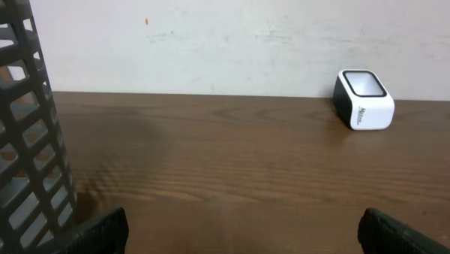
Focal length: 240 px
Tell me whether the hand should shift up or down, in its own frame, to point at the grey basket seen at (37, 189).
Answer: Down.
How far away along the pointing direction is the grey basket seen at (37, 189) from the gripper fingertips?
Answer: 7.8 centimetres.
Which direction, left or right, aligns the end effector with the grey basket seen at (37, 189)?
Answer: Left.
